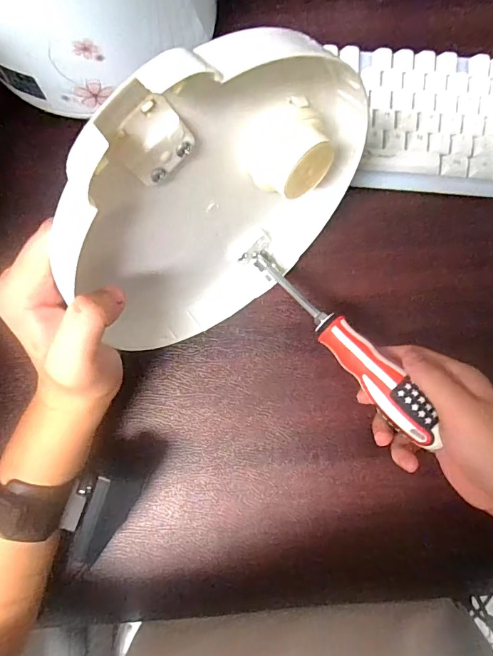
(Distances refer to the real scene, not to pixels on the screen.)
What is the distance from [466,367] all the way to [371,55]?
28.9cm

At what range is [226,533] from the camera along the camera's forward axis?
334 mm

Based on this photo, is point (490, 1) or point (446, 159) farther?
point (490, 1)

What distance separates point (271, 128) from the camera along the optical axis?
247mm

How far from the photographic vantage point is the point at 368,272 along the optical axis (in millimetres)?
374

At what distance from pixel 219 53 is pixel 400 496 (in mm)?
312

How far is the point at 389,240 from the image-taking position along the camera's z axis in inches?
15.00

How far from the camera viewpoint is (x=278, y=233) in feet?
1.152

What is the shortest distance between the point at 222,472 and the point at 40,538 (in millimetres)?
131

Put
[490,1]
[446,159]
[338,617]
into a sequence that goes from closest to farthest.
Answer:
[338,617] → [446,159] → [490,1]

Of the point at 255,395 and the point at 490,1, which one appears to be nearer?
the point at 255,395

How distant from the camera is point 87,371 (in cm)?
21.9

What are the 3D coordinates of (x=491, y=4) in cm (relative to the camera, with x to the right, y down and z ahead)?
(23.3, -30.8, 41.8)

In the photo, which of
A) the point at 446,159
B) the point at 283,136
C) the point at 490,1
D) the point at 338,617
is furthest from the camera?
the point at 490,1

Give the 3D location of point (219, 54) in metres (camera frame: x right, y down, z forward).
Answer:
(-0.011, -0.111, 0.177)

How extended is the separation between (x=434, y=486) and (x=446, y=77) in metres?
0.344

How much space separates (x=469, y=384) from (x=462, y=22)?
1.174 ft

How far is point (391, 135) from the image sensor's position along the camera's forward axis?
37.5 centimetres

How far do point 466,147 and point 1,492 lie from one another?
0.430 metres

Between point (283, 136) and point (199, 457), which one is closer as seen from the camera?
point (283, 136)

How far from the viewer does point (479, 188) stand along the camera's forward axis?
1.242ft

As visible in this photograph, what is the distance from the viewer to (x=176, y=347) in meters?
0.361

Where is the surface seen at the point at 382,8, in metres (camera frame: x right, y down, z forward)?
(0.132, -0.308, 0.423)
